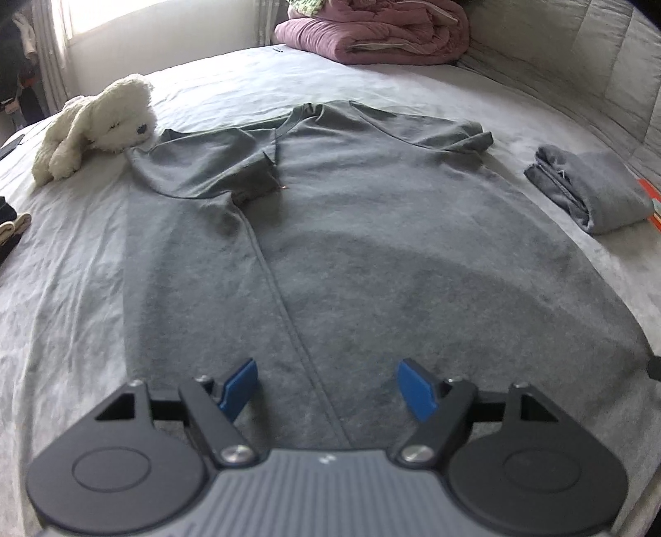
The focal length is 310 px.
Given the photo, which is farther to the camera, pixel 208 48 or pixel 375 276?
pixel 208 48

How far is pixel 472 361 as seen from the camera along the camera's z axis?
6.46 inches

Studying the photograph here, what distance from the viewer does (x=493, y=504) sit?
4.2 centimetres

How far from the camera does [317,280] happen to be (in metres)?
0.202

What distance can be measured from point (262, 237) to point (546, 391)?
225 mm

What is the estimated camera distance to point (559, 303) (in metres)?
0.187

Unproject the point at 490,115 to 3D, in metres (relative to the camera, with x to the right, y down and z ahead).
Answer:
(0.310, -0.337, 0.457)

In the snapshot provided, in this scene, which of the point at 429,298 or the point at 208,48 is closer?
the point at 429,298

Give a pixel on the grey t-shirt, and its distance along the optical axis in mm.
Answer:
[351, 248], 218 mm

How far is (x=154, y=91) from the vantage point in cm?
63.8

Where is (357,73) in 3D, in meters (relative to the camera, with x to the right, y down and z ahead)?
(0.073, -0.520, 0.601)

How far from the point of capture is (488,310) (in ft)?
0.606

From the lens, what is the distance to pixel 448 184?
0.920 ft

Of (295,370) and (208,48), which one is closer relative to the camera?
(295,370)

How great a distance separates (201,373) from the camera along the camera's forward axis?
16.1cm

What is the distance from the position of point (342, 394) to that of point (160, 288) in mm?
142

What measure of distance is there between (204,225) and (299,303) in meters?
0.111

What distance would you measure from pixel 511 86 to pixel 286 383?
3.193 feet
